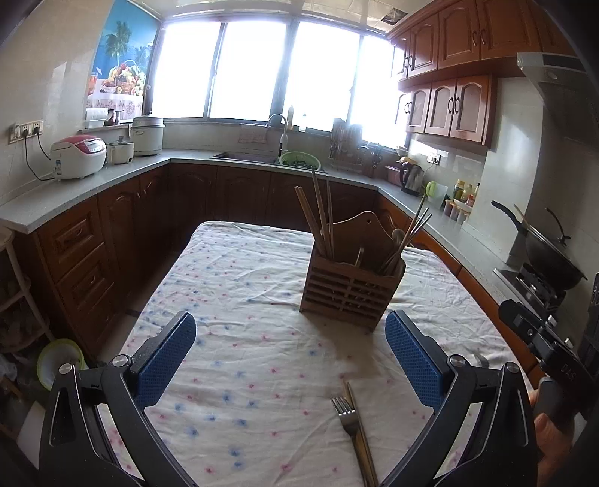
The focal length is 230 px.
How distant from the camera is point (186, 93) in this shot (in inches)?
68.35

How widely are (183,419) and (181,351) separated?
19.8 centimetres

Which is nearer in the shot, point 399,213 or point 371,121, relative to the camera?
point 399,213

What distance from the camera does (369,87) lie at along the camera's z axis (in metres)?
1.729

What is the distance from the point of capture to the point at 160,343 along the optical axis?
7.5cm

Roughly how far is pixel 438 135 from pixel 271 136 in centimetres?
129.8

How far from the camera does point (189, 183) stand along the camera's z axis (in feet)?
4.668

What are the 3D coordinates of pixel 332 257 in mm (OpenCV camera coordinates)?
(68, 18, 351)

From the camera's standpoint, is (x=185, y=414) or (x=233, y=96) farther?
(x=233, y=96)

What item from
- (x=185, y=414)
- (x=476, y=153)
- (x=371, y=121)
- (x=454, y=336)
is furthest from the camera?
(x=371, y=121)

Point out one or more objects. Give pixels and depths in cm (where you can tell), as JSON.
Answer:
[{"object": "sink", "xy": [247, 155]}, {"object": "slatted wooden utensil holder", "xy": [350, 290], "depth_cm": 35.4}, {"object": "metal fork", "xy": [347, 415], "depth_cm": 22.3}, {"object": "stove", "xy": [534, 292]}, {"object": "kettle", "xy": [411, 177], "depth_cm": 145.2}, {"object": "floral tablecloth", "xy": [239, 285], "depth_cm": 43.5}]

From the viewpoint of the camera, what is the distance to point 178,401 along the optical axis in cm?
21.0

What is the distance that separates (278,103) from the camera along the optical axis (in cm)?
182.5

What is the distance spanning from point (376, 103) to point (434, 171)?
0.882m

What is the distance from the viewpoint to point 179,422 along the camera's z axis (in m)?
0.186

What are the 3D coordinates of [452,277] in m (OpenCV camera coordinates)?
(0.517, 0.099, 0.589)

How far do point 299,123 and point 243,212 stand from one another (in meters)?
0.952

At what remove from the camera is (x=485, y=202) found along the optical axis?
807 millimetres
